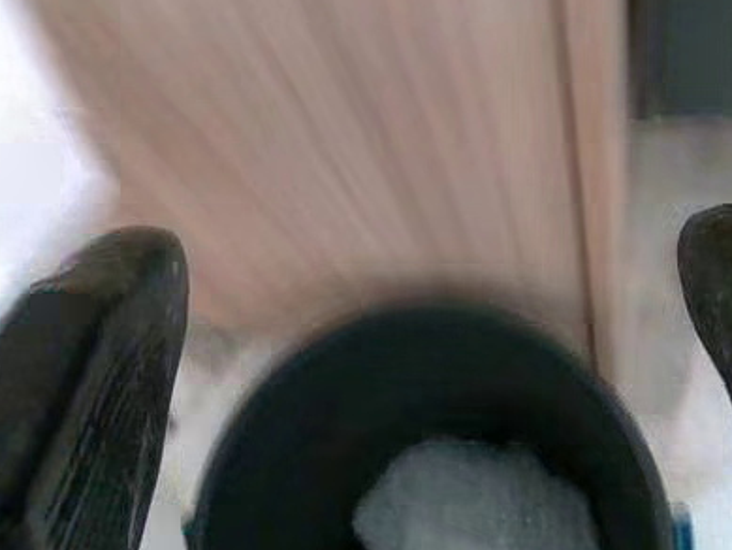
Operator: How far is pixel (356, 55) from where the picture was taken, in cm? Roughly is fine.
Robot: 37
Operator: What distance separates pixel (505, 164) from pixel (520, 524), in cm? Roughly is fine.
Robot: 27
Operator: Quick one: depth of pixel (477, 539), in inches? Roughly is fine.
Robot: 23
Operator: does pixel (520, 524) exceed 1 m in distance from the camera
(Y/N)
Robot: N
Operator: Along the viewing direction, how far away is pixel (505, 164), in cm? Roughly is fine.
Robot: 44
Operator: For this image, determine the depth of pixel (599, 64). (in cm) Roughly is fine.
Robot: 34
